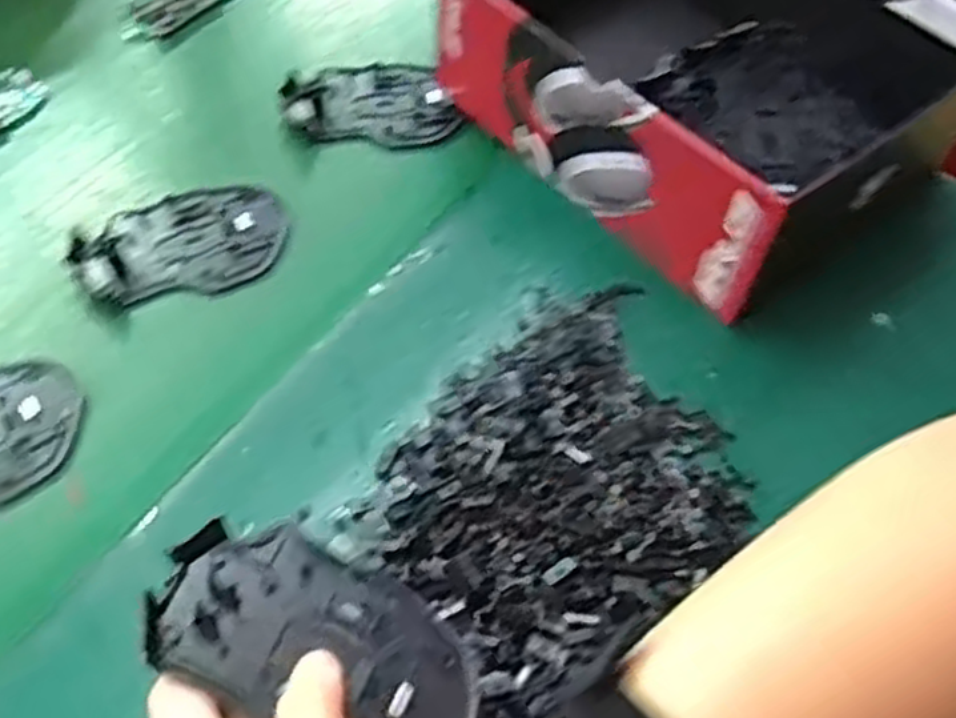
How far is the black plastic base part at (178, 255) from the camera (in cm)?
51.9
